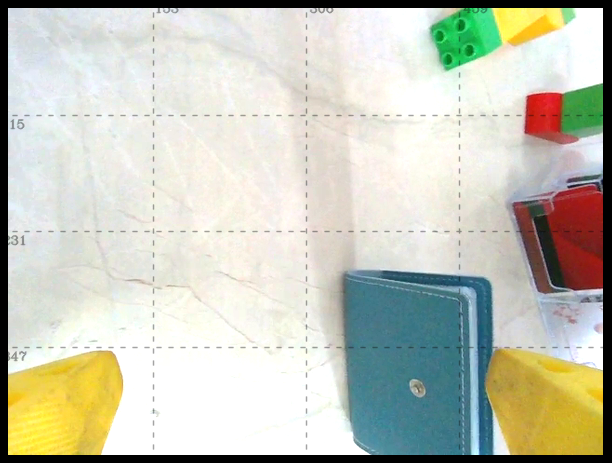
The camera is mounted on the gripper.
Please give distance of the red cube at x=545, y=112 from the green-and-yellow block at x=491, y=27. approx. 11.0 cm
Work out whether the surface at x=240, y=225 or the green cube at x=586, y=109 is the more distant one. the green cube at x=586, y=109
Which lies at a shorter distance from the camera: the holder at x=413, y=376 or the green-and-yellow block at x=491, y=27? the holder
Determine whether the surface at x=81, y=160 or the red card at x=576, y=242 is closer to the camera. the surface at x=81, y=160
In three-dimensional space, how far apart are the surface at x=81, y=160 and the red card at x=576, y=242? approx. 33.6 cm
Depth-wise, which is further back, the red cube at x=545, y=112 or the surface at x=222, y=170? the red cube at x=545, y=112
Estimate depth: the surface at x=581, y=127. approx. 28.1 cm
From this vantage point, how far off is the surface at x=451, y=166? approx. 26.1 cm
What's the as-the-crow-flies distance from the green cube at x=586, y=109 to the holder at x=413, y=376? approx. 25.3 cm
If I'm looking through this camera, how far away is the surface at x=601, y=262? approx. 28.1 cm
